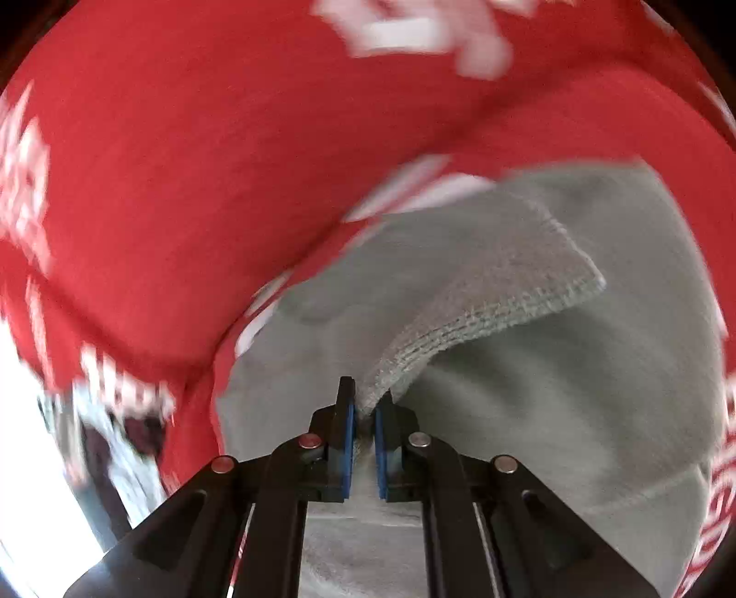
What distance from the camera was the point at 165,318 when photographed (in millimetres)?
312

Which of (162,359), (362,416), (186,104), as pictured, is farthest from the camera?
(162,359)

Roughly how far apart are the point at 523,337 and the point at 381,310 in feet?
0.355

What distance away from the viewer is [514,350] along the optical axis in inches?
4.72

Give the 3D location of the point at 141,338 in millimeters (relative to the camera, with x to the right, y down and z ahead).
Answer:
(-355, 43, 353)

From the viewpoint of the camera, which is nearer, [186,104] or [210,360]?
[186,104]

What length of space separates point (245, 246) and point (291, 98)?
14.6 cm

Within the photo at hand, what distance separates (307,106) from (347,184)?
0.083 metres

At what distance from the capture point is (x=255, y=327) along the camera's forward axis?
13.31 inches

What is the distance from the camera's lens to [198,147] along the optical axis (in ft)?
0.502

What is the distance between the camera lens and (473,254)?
0.532ft

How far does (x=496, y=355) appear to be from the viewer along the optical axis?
4.86 inches

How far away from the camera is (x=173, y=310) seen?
30.1 cm

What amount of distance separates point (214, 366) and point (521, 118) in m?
0.563

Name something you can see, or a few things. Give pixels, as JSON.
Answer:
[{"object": "grey garment", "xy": [497, 285]}]

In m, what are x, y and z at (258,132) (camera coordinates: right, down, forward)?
(-0.071, -0.123, 0.156)

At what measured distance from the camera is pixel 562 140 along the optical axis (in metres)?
0.141

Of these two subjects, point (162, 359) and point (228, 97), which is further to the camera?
point (162, 359)
